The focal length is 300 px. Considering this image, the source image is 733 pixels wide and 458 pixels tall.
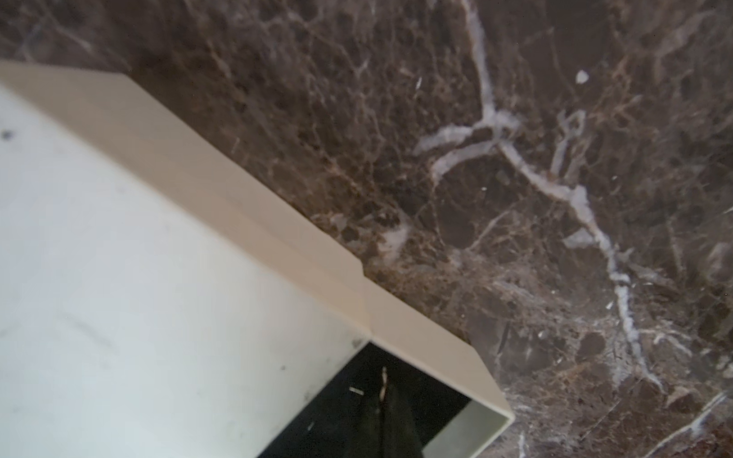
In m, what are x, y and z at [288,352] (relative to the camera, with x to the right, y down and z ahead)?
(-0.018, 0.026, 0.069)

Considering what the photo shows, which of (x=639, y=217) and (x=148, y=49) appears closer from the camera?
(x=148, y=49)

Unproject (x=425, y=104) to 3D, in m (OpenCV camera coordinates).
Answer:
(0.018, -0.035, 0.090)

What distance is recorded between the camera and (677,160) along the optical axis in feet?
0.355

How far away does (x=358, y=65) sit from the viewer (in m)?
0.085

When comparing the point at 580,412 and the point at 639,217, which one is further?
the point at 580,412

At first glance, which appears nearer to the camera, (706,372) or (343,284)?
(343,284)

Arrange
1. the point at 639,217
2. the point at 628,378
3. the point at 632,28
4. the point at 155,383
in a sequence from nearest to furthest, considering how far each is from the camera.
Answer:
the point at 155,383 → the point at 632,28 → the point at 639,217 → the point at 628,378

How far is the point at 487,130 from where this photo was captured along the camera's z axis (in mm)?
95

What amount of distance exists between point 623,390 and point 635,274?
7.3 cm

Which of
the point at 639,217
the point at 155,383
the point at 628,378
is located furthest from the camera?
the point at 628,378

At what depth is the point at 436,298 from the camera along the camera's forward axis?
0.116 metres

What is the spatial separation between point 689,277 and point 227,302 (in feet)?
0.625

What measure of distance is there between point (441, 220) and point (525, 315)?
0.060m

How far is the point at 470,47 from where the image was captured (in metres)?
0.086

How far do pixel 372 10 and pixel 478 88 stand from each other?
0.037 meters

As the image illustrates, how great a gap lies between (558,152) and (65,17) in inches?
5.49

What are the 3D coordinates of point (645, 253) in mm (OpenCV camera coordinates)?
(119, 10, 122)

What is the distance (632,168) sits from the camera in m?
0.107

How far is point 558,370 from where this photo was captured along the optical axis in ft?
0.465

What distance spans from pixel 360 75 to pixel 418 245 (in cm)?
5.4

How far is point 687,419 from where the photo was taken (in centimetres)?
17.4

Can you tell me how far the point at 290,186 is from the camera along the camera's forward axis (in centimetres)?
9.4
